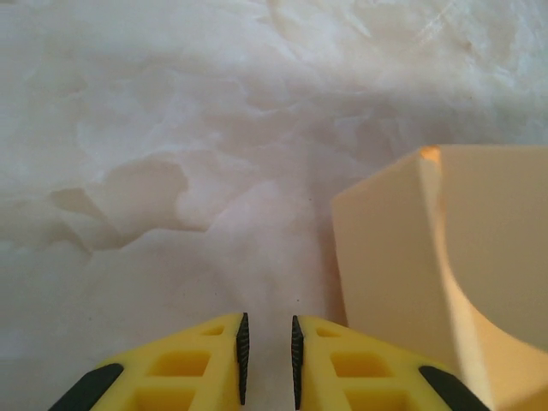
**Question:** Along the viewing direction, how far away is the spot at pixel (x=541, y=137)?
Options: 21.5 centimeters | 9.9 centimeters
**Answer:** 21.5 centimeters

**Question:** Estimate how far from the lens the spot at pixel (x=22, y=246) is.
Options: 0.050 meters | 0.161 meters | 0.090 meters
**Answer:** 0.090 meters

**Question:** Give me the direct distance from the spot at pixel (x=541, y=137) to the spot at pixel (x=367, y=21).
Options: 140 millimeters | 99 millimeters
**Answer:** 140 millimeters

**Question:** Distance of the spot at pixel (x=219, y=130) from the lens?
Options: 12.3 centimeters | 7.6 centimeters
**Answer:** 12.3 centimeters

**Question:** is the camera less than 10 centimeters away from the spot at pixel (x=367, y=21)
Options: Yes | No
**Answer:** No

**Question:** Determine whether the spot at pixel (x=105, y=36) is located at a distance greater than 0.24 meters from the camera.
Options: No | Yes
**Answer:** No

